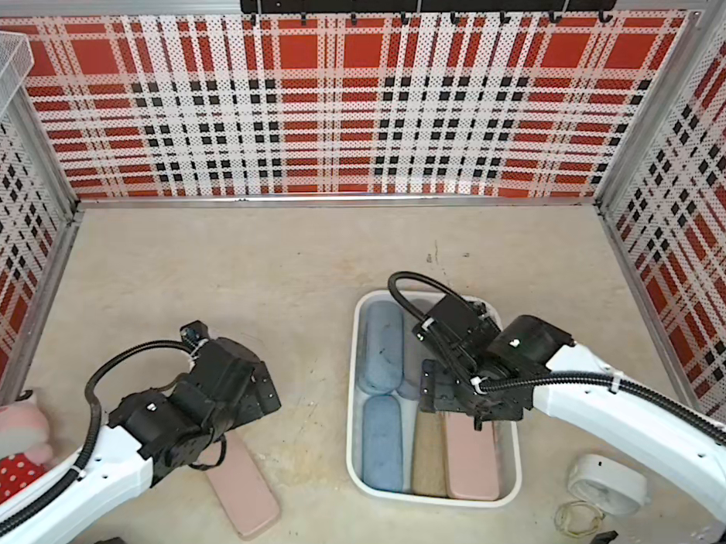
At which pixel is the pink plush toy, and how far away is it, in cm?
(3, 432), 83.5 cm
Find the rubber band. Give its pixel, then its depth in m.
(597, 516), 0.814 m
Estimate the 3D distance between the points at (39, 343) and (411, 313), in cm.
72.1
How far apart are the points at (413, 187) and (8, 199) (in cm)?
82.7
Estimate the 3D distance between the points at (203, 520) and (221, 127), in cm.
72.1
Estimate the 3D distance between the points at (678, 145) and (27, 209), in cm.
124.4
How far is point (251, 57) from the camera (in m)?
1.020
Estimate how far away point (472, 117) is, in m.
1.136
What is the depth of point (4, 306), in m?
1.035
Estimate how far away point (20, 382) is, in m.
0.980
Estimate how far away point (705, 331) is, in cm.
97.3
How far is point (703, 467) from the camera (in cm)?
43.9
